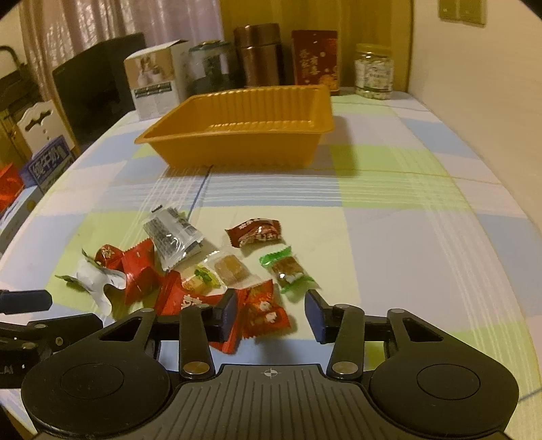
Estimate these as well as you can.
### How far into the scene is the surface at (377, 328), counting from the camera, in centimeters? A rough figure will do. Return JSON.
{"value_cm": 8}

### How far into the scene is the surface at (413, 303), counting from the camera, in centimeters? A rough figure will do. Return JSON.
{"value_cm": 18}

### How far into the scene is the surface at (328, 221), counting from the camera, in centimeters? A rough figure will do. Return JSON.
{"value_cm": 25}

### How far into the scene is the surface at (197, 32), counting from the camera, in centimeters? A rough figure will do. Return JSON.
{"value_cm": 108}

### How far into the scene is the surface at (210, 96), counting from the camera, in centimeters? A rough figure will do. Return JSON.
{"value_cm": 43}

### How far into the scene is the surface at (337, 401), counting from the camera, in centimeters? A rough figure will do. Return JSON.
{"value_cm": 5}

